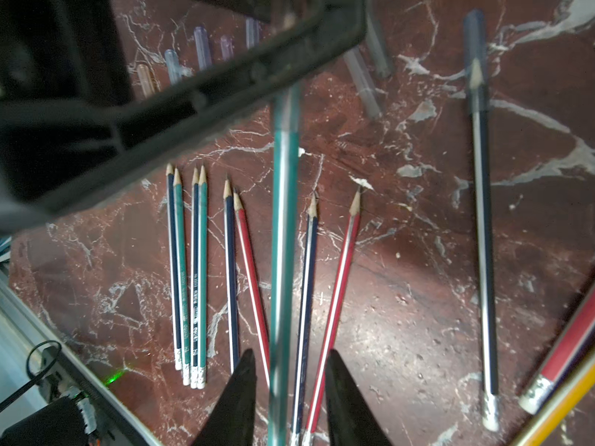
1. Please give distance of the point at (x=508, y=269) from the point at (x=581, y=367). Report lengths in cm. Leave out the unit.
4.8
2. What is the range offset of the point at (x=250, y=227) behind the point at (x=472, y=259), in cm? Leave out the unit.
5.4
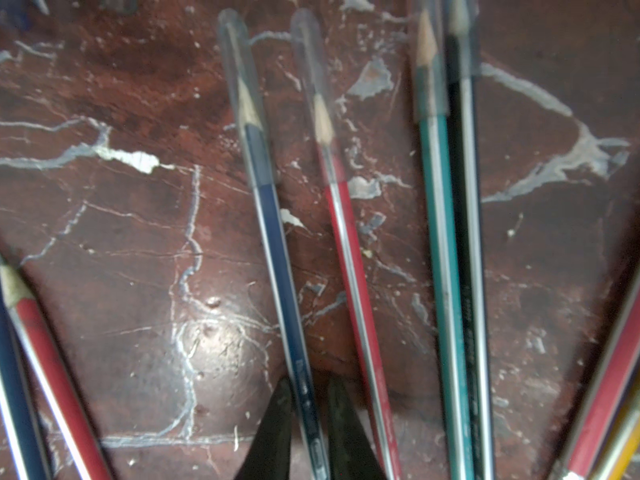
3. Please give distance of the point at (x=303, y=231) from the point at (x=530, y=412). Report lengths in cm. Leave out the unit.
10.2
